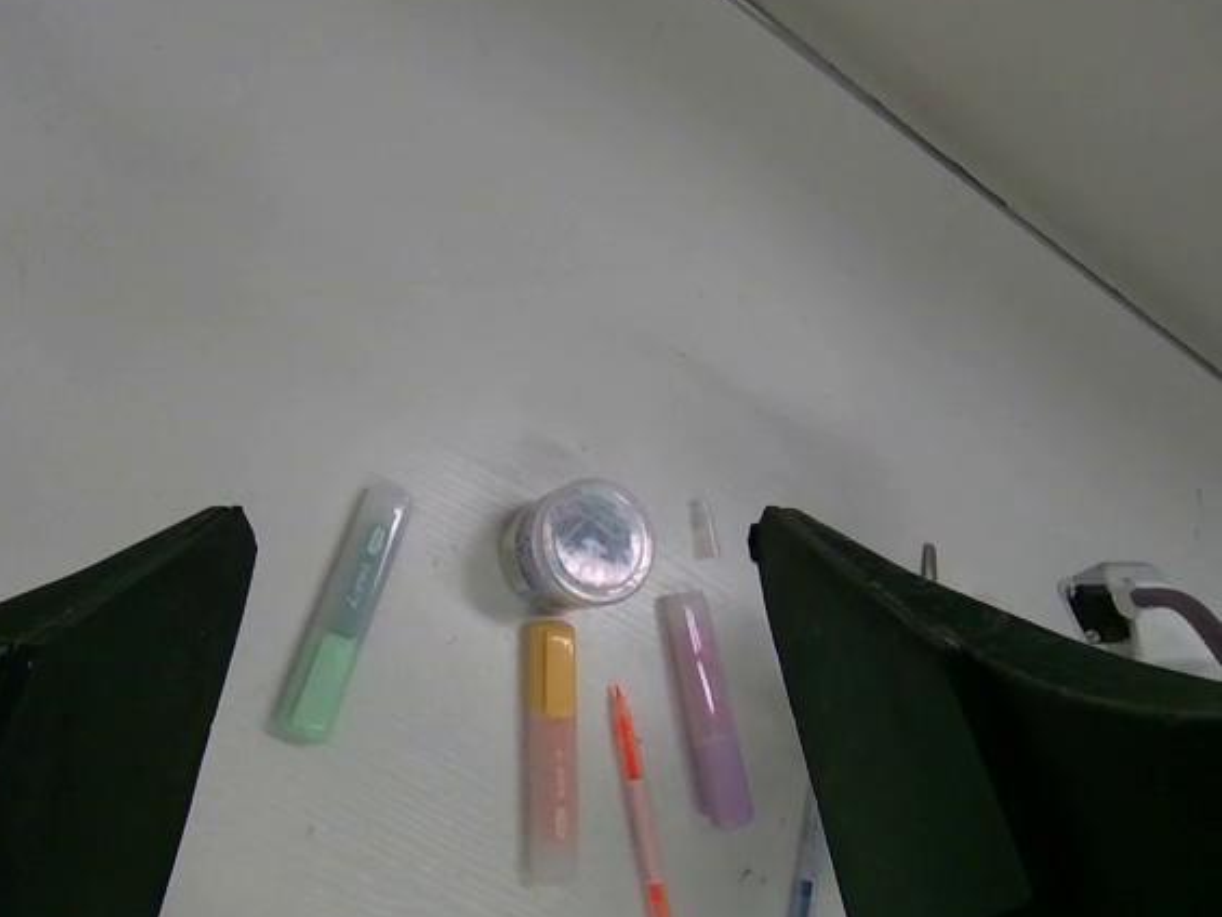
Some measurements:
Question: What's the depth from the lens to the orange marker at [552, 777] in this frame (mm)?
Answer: I'd say 392 mm.

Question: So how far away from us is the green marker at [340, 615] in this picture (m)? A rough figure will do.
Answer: Looks like 0.38 m.

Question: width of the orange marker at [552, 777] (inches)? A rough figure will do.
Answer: Somewhere near 1 in.

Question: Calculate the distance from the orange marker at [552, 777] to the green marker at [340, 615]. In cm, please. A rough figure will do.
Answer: 12 cm

